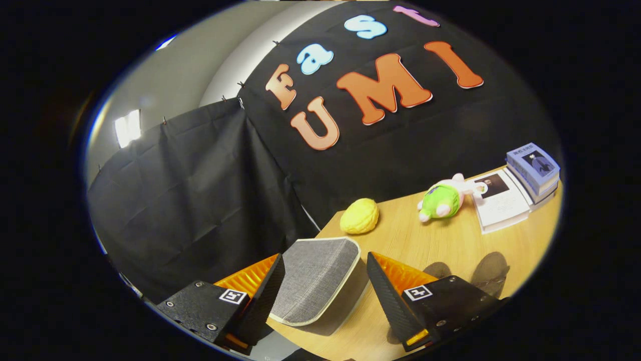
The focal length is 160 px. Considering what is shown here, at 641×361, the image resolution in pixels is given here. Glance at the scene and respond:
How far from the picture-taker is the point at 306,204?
119.8 cm

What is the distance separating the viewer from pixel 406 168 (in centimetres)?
69.7

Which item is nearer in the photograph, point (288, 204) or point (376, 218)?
point (376, 218)

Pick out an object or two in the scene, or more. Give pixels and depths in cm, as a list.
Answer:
- wooden table [435, 251]: 33.0 cm

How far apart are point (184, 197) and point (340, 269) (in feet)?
3.290

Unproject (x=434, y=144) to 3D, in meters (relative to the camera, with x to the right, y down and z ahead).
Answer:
(0.469, -0.208, 0.568)

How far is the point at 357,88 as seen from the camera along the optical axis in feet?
2.066

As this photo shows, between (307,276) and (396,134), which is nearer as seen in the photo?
(307,276)

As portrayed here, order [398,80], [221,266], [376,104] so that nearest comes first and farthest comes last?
[398,80], [376,104], [221,266]

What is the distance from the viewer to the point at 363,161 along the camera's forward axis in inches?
32.24

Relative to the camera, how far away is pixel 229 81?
4.119ft

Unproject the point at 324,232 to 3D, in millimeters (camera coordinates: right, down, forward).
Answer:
(-3, 260, 794)

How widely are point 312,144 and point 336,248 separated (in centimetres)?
78.1

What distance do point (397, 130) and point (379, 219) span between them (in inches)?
17.73

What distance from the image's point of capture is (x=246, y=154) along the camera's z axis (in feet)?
3.505

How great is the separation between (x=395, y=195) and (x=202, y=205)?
1114 millimetres

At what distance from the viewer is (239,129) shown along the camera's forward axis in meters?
1.095

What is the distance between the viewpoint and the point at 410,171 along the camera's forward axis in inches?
27.29
